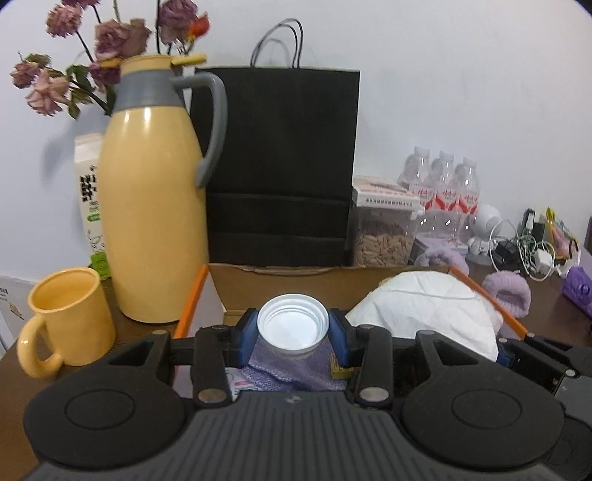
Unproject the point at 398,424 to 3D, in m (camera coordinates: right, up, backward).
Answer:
(0.023, -0.040, -0.049)

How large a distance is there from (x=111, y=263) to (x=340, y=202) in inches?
13.08

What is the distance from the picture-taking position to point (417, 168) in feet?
1.617

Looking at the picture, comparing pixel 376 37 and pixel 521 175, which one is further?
pixel 521 175

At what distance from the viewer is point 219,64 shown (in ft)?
1.374

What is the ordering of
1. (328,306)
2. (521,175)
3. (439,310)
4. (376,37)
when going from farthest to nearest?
(521,175)
(376,37)
(328,306)
(439,310)

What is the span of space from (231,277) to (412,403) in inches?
11.08

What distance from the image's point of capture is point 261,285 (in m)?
0.325

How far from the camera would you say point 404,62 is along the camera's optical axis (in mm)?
429

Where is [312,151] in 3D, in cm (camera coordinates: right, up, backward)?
(2.7, 14.2, -39.1)

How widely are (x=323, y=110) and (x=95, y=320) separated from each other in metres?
0.398

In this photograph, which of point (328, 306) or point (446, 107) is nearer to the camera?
point (328, 306)

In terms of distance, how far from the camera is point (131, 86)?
8.83 inches

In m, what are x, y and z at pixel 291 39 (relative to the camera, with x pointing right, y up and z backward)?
(-0.005, 0.388, -0.409)

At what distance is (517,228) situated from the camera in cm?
58.6

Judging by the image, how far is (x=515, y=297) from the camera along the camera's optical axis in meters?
0.335

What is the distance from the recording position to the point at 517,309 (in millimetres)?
331

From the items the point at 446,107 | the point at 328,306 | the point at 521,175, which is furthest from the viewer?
the point at 521,175

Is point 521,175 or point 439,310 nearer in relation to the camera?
point 439,310

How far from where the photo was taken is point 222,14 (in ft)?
1.234

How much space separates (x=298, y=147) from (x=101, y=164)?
0.271m

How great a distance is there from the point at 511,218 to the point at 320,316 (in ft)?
2.401

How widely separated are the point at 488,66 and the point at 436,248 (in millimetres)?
491
